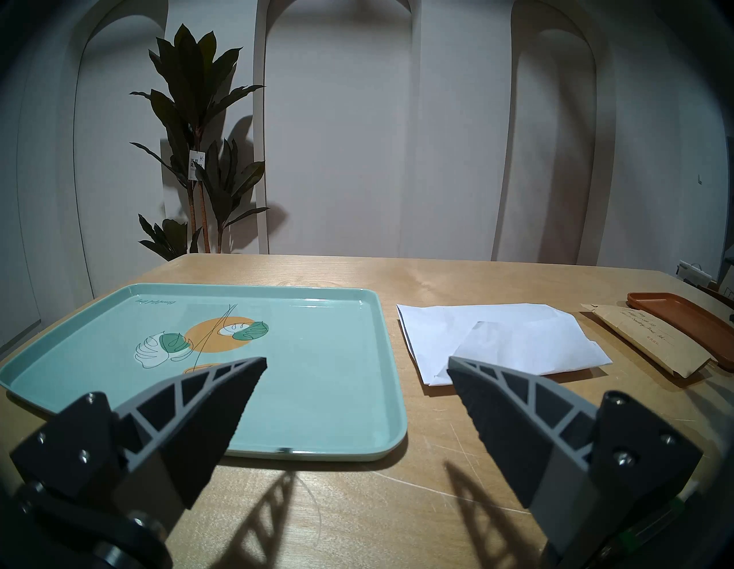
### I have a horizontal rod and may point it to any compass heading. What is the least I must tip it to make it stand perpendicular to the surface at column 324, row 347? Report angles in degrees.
89

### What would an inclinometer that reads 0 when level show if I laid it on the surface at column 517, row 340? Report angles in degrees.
36

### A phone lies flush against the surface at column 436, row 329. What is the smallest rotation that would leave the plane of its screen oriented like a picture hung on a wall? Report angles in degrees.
82

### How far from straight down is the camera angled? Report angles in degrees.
70

